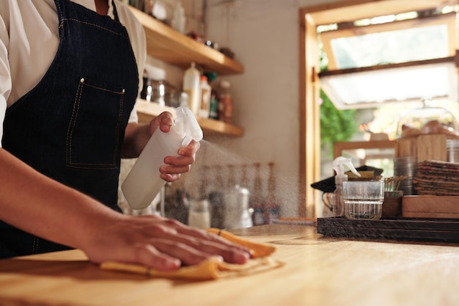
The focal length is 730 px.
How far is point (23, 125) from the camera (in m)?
1.33
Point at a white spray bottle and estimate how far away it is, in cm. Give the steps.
Location: (155, 158)
Opposite edges: (127, 203), (191, 112)
Apparent span = sqrt((191 - 127)^2 + (203 - 112)^2) = 111 px
Real span ≈ 22.0 cm
Distance = focal length * real span / apparent span = 730 * 22.0 / 111 = 144.7 cm
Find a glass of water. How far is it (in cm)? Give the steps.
Location: (363, 199)
Opposite edges: (344, 200), (383, 197)
Apparent span = sqrt((383 - 344)^2 + (200 - 197)^2) = 39 px
Real span ≈ 7.6 cm
Distance = focal length * real span / apparent span = 730 * 7.6 / 39 = 142.3 cm
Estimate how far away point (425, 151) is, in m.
1.87
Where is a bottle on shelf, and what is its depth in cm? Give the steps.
Location: (192, 87)
Opposite edges: (191, 62), (195, 115)
Apparent span = sqrt((195 - 191)^2 + (115 - 62)^2) = 53 px
Real span ≈ 18.3 cm
Distance = focal length * real span / apparent span = 730 * 18.3 / 53 = 252.1 cm
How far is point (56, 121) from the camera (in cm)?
136.2
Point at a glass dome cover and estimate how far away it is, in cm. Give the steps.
Location: (427, 122)
Opposite edges: (397, 125), (456, 120)
Apparent span = sqrt((456 - 397)^2 + (125 - 120)^2) = 59 px
Real span ≈ 18.2 cm
Distance = focal length * real span / apparent span = 730 * 18.2 / 59 = 225.2 cm
